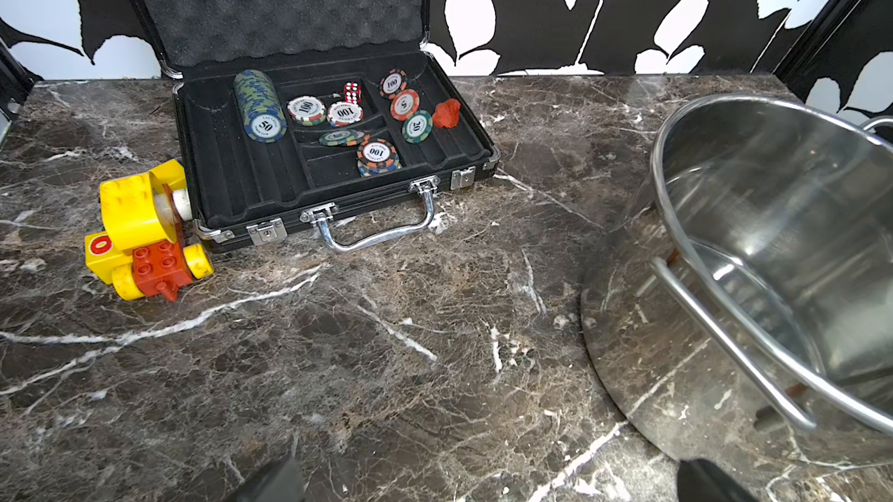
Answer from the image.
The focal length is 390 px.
| the thin handle at [800, 418] separation from fingertips | 7.2in |
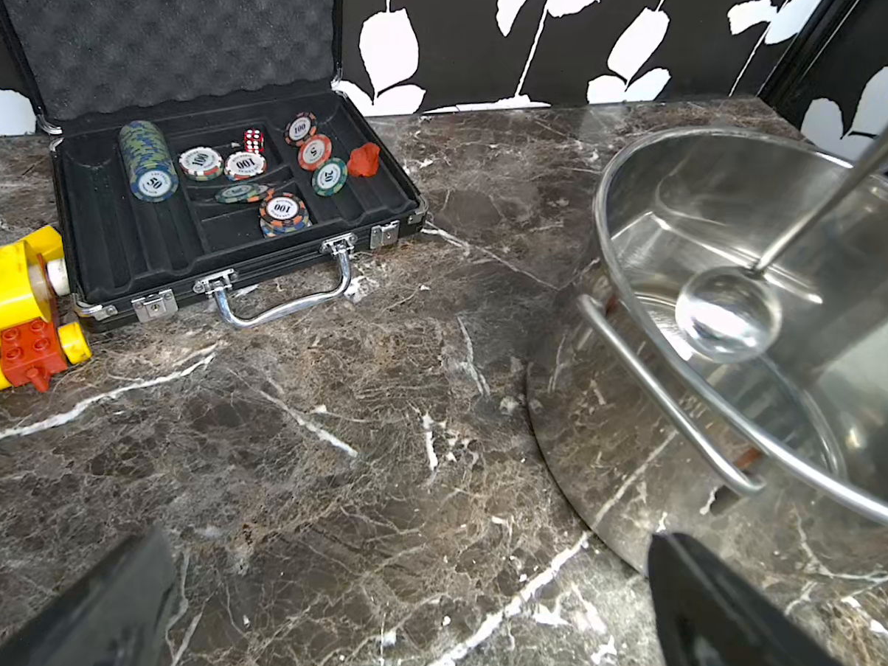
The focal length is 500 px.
| the yellow toy at [8, 344] separation from fingertips | 14.0in |
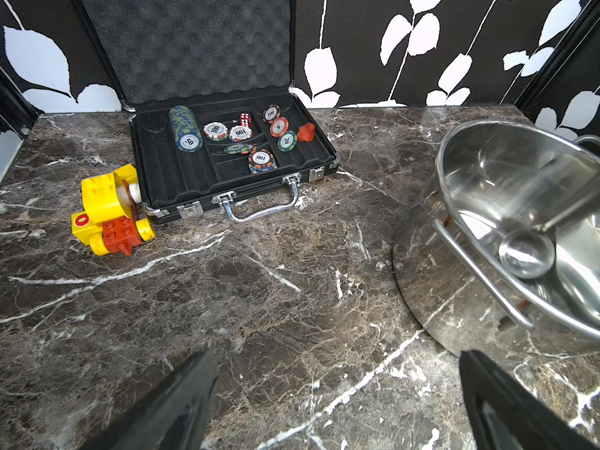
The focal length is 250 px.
| the thin handle at [516, 314] separation from fingertips | 7.1in |
